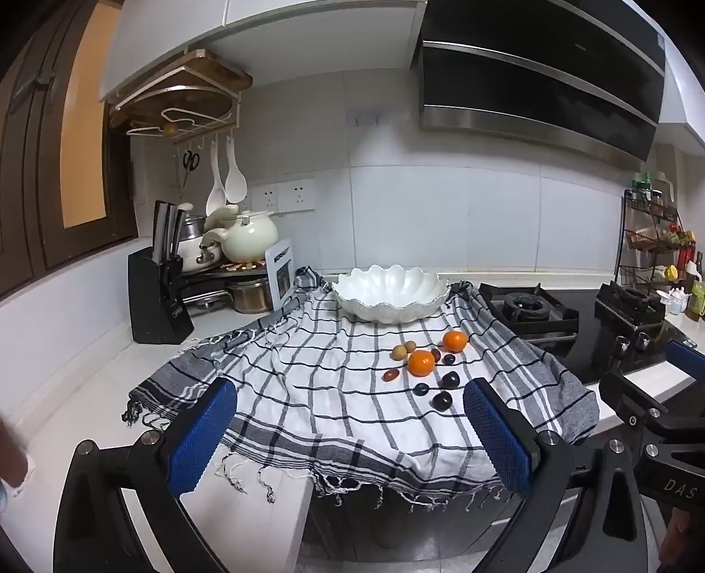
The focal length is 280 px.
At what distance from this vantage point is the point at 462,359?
445 mm

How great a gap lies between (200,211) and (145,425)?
0.604 metres

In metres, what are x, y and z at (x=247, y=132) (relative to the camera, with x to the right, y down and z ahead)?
(-0.311, -0.468, 0.692)

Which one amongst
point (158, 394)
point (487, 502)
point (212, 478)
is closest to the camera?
point (212, 478)

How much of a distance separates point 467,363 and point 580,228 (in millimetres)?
719

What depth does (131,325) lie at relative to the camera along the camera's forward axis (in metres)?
0.557

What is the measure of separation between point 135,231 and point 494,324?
995 millimetres

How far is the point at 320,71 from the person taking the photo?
597 millimetres

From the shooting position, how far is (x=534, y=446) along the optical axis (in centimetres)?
5.9

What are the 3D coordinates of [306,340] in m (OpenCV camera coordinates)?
(-0.095, 0.110, 0.551)

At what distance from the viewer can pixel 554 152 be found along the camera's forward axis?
24.29 inches

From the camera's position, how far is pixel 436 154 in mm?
679

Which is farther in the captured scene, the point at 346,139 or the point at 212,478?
the point at 346,139

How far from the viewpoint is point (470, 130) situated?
23.71 inches

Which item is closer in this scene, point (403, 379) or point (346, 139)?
point (403, 379)

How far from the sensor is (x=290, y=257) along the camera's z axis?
77.1 cm

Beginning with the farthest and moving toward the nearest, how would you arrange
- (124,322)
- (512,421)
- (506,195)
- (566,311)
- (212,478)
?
1. (506,195)
2. (124,322)
3. (566,311)
4. (212,478)
5. (512,421)

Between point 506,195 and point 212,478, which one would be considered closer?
point 212,478

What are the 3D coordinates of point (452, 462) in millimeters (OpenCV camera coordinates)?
(125, 215, 272)

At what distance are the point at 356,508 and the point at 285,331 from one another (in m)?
0.384

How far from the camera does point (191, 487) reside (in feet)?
0.198

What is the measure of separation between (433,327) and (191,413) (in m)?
0.545

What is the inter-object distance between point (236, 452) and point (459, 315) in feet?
1.679
